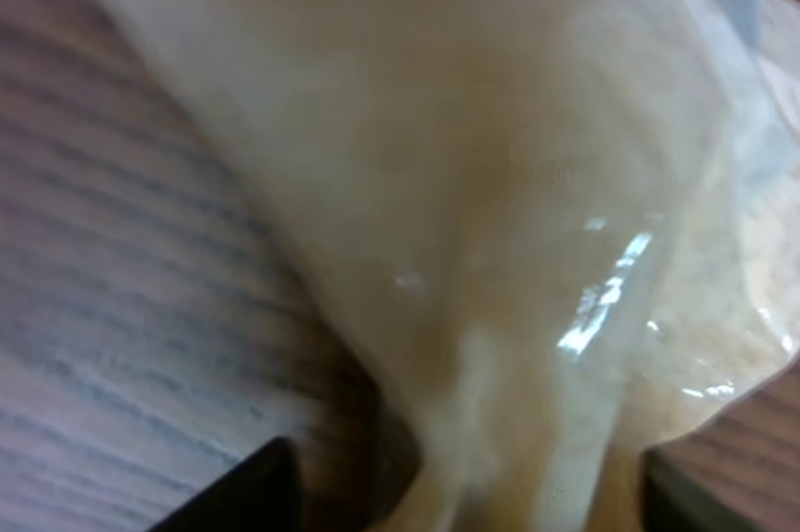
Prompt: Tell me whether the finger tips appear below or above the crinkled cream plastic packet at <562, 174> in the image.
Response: below

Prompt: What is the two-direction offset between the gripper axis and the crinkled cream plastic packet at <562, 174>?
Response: right by 2.2 cm / up by 4.4 cm

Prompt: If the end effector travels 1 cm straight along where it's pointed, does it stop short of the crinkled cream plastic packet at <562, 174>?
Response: yes

